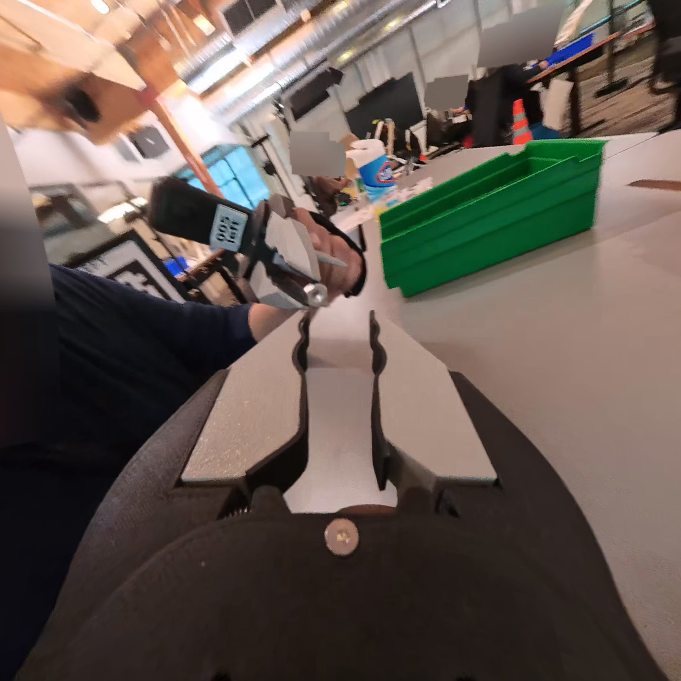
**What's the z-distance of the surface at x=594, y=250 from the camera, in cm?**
About 34.6 cm from the camera.

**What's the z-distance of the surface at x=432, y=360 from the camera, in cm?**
About 9.9 cm from the camera.

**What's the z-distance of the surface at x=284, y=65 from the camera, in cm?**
About 470.2 cm from the camera.

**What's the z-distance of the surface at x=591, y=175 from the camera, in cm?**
About 34.3 cm from the camera.

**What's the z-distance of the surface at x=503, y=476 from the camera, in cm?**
About 6.4 cm from the camera.

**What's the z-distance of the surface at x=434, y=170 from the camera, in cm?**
About 131.7 cm from the camera.

